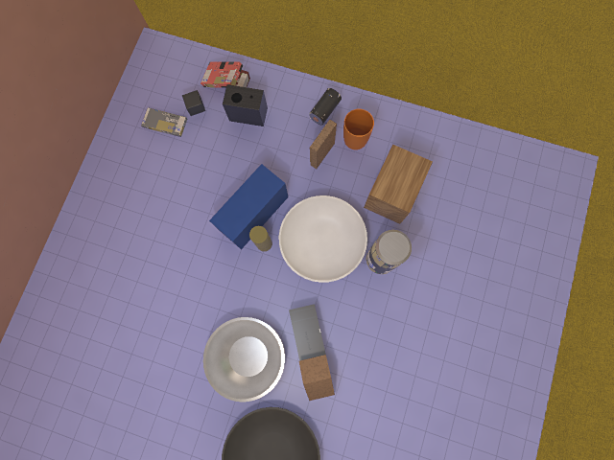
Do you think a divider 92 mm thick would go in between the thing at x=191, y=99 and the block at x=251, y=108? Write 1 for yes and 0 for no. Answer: 0
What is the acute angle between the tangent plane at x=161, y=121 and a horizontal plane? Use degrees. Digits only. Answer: 0
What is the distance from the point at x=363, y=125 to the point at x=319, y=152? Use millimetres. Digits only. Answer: 113
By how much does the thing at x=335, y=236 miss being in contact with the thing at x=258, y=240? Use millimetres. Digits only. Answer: 15
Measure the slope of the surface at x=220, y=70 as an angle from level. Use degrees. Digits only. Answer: 26
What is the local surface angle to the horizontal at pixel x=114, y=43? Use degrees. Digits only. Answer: 90
